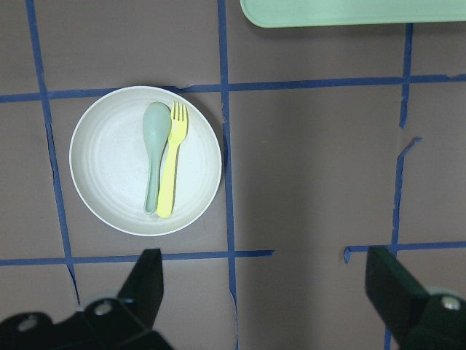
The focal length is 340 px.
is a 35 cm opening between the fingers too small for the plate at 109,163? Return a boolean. false
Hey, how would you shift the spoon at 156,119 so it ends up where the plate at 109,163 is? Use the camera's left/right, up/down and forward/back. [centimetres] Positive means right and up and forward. [-7.2, -5.6, 3.1]
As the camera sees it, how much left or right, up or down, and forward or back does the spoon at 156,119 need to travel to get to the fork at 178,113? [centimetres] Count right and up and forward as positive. [2.9, 0.8, -0.1]
